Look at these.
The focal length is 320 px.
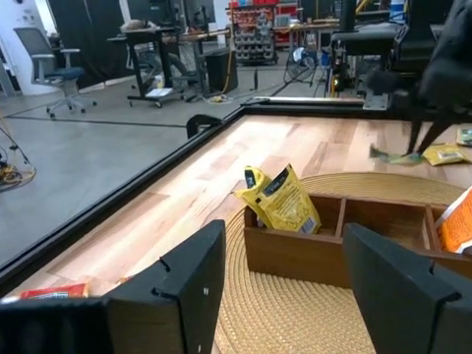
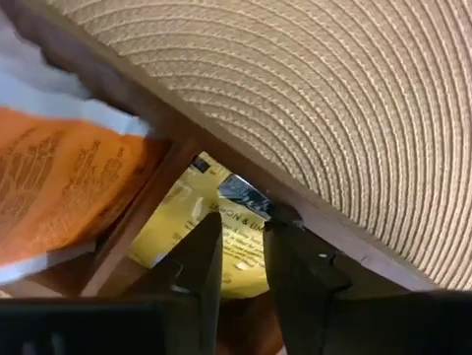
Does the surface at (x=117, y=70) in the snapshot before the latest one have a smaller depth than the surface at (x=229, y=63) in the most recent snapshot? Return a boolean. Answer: false
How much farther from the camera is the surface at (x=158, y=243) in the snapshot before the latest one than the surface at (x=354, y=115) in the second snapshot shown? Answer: 0.2 metres
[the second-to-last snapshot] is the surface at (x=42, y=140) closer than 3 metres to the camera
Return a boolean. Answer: false
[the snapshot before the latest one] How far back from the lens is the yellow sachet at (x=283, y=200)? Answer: approximately 0.3 metres
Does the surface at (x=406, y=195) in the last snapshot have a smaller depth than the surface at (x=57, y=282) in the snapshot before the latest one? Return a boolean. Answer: true
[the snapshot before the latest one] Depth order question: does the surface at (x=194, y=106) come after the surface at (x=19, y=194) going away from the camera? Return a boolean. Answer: true
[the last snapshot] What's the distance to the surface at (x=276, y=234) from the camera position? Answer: approximately 0.1 metres
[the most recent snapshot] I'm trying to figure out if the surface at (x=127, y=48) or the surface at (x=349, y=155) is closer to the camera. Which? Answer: the surface at (x=127, y=48)
